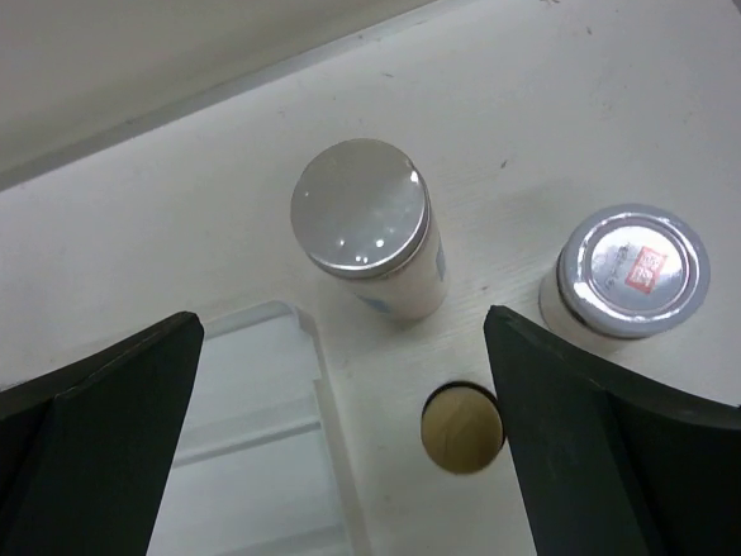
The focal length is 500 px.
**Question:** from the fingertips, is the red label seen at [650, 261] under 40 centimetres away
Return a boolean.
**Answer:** True

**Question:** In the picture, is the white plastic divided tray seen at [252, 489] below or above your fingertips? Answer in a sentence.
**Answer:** In the picture, the white plastic divided tray seen at [252, 489] is below the fingertips.

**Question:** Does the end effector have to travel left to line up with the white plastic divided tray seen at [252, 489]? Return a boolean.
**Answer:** True

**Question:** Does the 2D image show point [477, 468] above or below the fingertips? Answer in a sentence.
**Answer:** Point [477, 468] appears below the fingertips in the 2D image.

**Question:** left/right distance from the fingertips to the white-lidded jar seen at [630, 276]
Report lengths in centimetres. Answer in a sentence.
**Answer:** The horizontal offset in the image from the tool tip to the white-lidded jar seen at [630, 276] is 12.8 centimetres to the right.

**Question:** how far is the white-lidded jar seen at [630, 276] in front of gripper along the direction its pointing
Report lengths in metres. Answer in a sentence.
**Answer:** In the gripper's forward direction, the gap from the tips to the white-lidded jar seen at [630, 276] measures 0.054 metres.

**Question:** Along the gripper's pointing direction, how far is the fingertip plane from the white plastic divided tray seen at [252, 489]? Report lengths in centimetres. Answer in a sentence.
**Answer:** The along-axis distance from the fingertips to the white plastic divided tray seen at [252, 489] works out to 1.2 centimetres.

